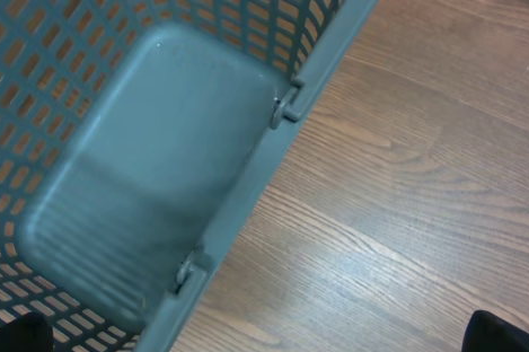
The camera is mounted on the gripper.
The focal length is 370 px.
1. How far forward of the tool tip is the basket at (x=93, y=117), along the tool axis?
40.0 centimeters
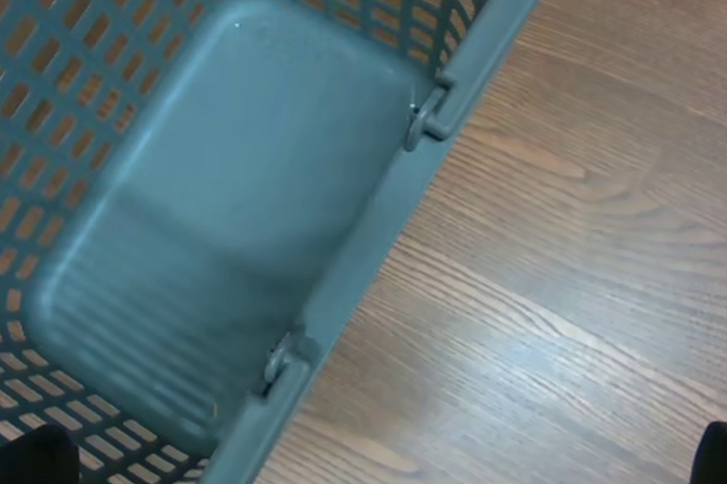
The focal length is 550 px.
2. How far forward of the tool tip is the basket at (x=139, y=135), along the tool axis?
40.0 centimeters
